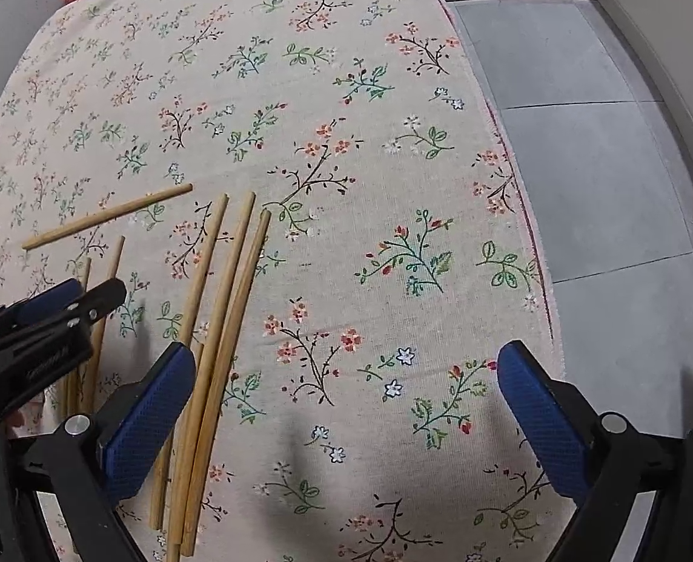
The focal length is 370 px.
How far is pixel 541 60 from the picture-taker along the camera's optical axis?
1.722 ft

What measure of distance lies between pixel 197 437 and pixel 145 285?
0.354ft

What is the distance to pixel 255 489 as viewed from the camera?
18.3cm

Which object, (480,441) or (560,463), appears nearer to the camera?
(560,463)

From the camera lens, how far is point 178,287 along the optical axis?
0.731 feet

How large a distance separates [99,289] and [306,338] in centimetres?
13.1

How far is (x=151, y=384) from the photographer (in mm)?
91

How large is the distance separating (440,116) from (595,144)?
458 mm

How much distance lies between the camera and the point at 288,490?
179 millimetres

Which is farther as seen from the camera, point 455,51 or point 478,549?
point 455,51

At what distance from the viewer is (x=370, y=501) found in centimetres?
16.9

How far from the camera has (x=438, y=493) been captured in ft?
0.531

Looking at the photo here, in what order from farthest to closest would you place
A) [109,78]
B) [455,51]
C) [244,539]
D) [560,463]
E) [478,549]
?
[109,78], [455,51], [244,539], [478,549], [560,463]

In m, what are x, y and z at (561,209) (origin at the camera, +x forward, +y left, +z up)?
(0.477, -0.317, 0.098)

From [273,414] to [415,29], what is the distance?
0.889ft

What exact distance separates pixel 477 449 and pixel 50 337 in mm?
208

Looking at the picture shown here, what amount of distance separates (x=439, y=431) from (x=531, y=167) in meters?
0.471

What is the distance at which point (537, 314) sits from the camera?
0.169 metres

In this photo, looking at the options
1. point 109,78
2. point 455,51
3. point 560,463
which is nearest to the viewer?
point 560,463

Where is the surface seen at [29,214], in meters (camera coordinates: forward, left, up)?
(0.287, 0.339, 0.060)

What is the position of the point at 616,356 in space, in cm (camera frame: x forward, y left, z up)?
(42.2, -38.1, -11.8)

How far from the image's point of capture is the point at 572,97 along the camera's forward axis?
1.637 ft

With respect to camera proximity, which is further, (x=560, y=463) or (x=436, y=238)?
(x=436, y=238)
